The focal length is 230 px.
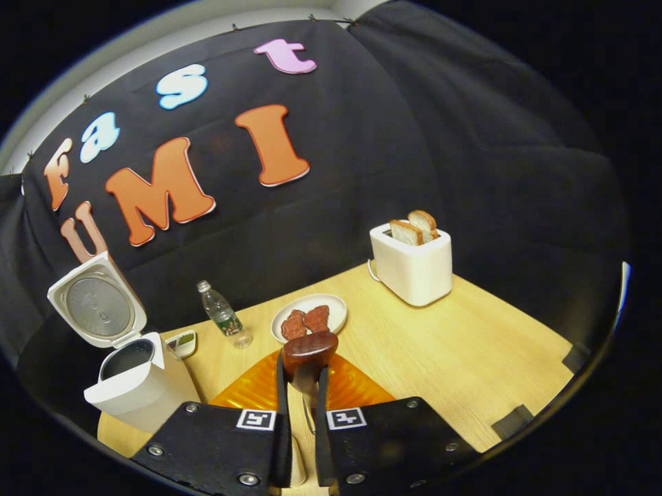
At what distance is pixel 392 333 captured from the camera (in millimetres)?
419

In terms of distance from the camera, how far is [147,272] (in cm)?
57.0

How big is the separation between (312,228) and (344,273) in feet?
0.659

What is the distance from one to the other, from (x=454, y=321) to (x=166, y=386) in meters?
0.556

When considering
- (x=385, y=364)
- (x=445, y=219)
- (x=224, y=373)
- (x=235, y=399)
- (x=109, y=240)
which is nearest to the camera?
(x=235, y=399)

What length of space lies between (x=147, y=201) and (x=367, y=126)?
782mm

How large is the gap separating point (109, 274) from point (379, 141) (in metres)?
0.888

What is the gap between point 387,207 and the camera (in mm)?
753

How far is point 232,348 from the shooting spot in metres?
0.489

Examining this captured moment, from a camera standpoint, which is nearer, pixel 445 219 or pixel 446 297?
pixel 446 297

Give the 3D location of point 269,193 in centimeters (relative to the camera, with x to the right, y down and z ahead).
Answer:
(-18.5, -19.0, 63.6)

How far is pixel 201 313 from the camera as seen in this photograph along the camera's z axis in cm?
67.9

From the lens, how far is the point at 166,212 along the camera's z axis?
1.767 ft

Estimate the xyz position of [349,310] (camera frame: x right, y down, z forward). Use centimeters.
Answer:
(5.2, 17.9, 54.0)

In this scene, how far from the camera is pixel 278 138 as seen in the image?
58.7 centimetres

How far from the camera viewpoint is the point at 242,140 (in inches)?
21.92

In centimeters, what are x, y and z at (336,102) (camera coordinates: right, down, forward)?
(4.1, -55.0, 58.7)

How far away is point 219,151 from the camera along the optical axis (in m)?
0.545

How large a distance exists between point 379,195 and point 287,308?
0.516 meters

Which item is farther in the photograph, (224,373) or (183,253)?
(183,253)

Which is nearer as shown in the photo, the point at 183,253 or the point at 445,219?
the point at 183,253

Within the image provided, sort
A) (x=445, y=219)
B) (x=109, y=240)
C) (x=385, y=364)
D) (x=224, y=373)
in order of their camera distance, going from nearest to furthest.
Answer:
(x=385, y=364) < (x=224, y=373) < (x=109, y=240) < (x=445, y=219)

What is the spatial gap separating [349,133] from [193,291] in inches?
32.06
